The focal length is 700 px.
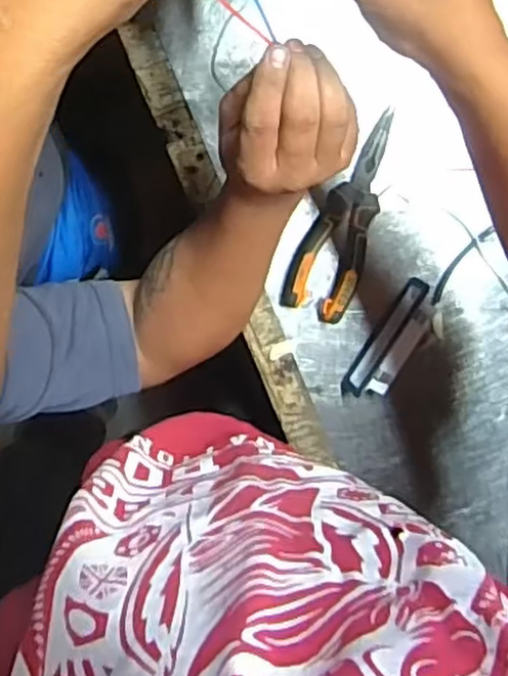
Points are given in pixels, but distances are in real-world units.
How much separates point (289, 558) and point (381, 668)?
11.3 centimetres

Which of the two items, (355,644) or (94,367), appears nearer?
(355,644)

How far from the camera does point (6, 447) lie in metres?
1.444

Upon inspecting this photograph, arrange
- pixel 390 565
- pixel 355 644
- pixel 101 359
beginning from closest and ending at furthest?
1. pixel 355 644
2. pixel 390 565
3. pixel 101 359

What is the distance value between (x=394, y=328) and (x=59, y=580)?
373mm

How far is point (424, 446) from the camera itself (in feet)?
2.371

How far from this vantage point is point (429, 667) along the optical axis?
0.318 metres

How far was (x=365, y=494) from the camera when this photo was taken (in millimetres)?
515

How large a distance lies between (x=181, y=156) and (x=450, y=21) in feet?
1.176

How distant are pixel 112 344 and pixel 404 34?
411 millimetres

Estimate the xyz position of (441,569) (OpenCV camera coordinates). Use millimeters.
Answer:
(95, 110, 380)

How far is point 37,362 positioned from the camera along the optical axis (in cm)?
64.2

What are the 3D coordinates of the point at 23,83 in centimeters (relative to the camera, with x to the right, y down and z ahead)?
(-8.8, -9.7, 25.6)

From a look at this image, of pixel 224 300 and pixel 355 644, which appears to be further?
pixel 224 300

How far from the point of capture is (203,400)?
1510 mm

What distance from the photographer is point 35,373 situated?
646mm

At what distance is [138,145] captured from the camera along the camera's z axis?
956 millimetres

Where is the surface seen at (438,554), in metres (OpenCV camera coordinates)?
(0.097, 0.108, 0.396)

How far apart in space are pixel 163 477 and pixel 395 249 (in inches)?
11.33

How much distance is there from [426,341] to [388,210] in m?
0.132

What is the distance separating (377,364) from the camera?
26.05 inches

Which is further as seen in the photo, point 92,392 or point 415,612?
point 92,392

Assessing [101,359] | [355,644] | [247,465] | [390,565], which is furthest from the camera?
[101,359]
